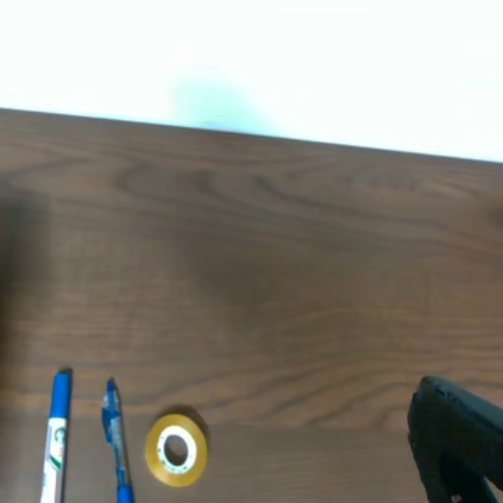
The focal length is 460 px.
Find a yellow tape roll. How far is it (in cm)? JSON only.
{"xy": [176, 425], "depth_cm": 39.8}
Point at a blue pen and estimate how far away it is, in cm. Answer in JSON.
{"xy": [60, 397], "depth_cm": 40.2}
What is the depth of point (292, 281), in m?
0.497
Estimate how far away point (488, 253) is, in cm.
55.0
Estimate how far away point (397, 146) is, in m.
0.599
